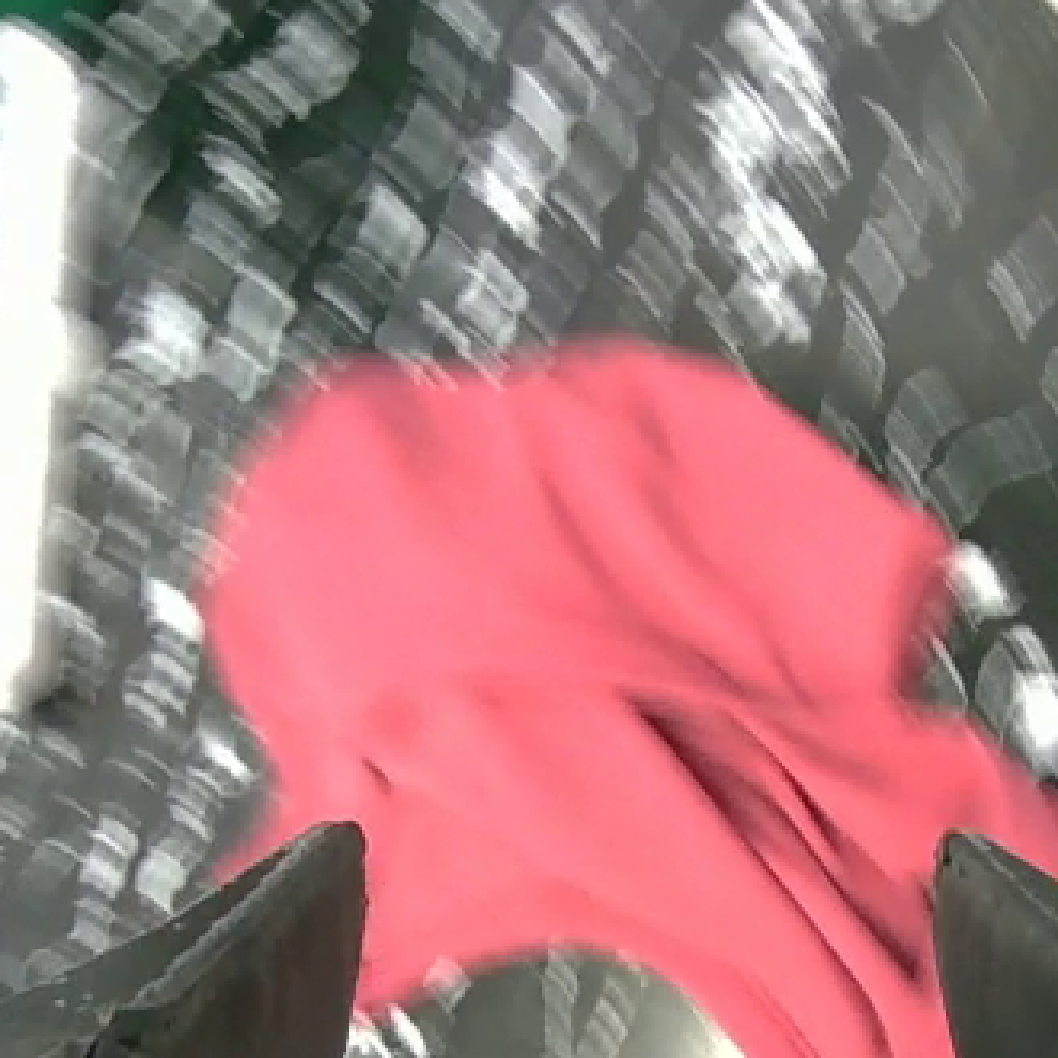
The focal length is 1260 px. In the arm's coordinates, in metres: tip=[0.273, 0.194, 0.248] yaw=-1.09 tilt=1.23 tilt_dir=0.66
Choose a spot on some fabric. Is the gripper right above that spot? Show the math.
Fabric: pixel (524, 639)
Spot straight below the gripper: (1030, 994)
Error right in the picture ≈ -0.134 m
Error up in the picture ≈ 0.111 m
Picture right, in the arm's axes = (cos(yaw), sin(yaw)) = (cos(-1.09), sin(-1.09)) = (0.462, -0.887)
Picture up, in the arm's axes = (-sin(yaw), cos(yaw)) = (0.887, 0.462)
Move = error right · picture right + error up · picture up = -0.134 · (0.462, -0.887) + 0.111 · (0.887, 0.462) = (0.037, 0.170) m
Goal = tip + move = (0.273, 0.194) + (0.037, 0.170) = (0.310, 0.364) m
Distance to move = √(0.037² + 0.170²) = 0.174 m
Lined up (within 0.02 m)? 0.174 ≥ 0.02, so no
